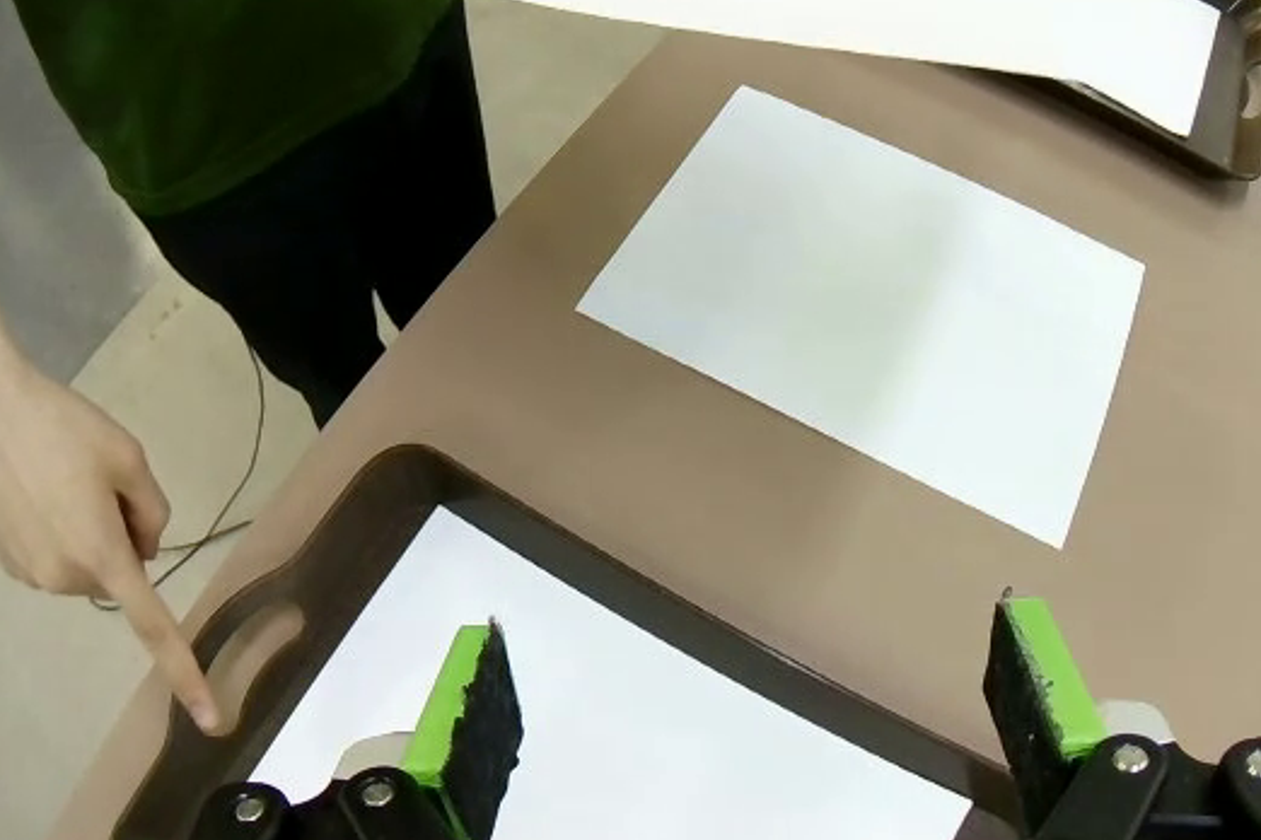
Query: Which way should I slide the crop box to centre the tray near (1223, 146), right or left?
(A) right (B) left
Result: (A)
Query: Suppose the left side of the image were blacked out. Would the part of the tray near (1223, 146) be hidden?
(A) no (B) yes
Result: (A)
